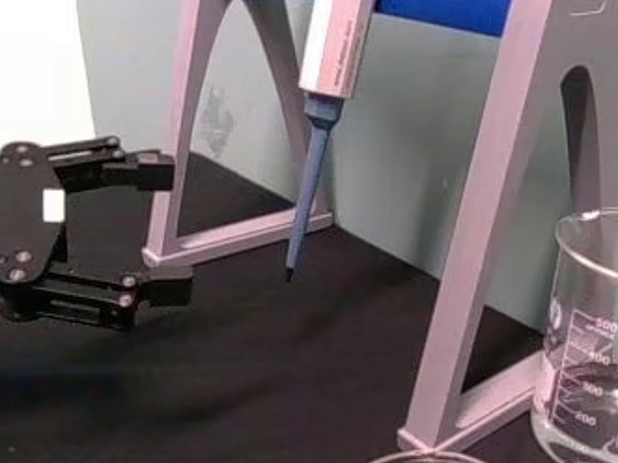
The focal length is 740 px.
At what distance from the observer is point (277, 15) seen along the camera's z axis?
1.820ft

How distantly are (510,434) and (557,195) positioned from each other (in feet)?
0.517

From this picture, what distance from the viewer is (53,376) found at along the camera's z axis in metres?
0.437

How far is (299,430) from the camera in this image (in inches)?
15.27

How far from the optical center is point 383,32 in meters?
0.552

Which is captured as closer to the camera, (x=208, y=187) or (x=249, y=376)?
(x=249, y=376)

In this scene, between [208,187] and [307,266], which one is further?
[208,187]

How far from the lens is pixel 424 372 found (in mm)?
358

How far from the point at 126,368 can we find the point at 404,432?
17.3 cm

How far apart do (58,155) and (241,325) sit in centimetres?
17.1

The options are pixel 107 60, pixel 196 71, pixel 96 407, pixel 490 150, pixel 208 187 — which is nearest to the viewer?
pixel 490 150

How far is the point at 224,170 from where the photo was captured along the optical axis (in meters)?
0.777

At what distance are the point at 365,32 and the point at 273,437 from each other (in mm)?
215

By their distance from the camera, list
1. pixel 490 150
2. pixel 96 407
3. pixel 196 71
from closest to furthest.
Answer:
pixel 490 150, pixel 96 407, pixel 196 71

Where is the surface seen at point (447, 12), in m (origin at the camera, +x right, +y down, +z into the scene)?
(0.066, -0.104, 0.354)

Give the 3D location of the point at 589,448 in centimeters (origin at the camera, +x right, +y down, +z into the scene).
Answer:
(13.8, 10.7, 34.0)

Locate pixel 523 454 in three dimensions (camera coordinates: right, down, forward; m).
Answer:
(0.112, 0.117, 0.367)

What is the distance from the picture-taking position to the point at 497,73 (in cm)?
32.2

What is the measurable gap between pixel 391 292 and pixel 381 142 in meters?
0.122

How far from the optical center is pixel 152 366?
0.444 meters

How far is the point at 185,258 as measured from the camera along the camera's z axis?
0.569 m

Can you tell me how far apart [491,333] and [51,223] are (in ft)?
0.938
